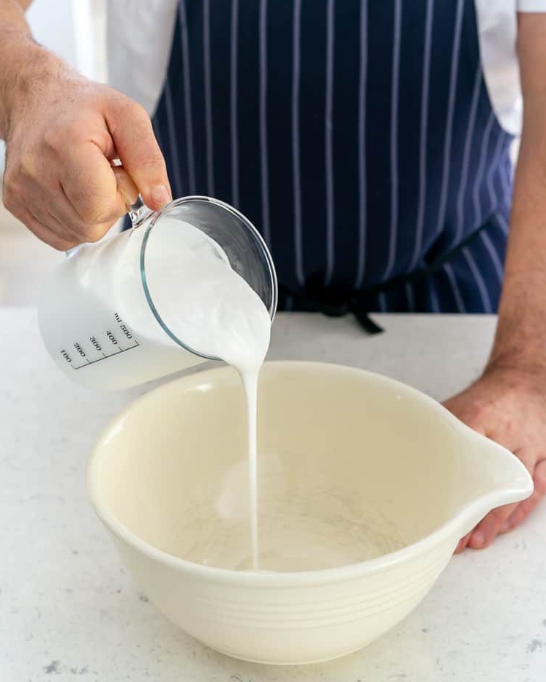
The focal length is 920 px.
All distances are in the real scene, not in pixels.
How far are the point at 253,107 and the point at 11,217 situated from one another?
2.53m

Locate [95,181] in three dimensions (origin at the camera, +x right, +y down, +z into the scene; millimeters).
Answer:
(-134, -121, 692)

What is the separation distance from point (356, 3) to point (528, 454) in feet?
2.05

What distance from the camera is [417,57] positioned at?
1.19 metres

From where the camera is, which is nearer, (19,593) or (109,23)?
(19,593)

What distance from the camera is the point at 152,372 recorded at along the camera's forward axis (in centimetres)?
73

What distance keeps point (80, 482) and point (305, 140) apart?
589 millimetres

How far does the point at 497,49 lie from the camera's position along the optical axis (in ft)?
3.81

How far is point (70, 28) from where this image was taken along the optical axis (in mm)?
3238

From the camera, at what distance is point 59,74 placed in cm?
83

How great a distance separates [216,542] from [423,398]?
0.80ft

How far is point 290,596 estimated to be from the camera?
0.57m

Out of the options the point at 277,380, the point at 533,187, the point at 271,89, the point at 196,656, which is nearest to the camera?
the point at 196,656

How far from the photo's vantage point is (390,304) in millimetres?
1387

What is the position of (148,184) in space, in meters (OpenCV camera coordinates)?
(-0.09, -0.12, 0.69)

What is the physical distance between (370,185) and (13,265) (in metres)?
2.13

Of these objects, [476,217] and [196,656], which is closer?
[196,656]

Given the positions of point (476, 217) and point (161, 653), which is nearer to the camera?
point (161, 653)

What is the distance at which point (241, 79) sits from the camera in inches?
48.1

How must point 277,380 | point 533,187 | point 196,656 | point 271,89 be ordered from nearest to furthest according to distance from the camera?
point 196,656
point 277,380
point 533,187
point 271,89

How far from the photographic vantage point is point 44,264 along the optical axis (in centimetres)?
312

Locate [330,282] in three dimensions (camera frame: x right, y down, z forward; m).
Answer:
(0.08, -0.08, 1.34)

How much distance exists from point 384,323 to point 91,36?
2702 mm
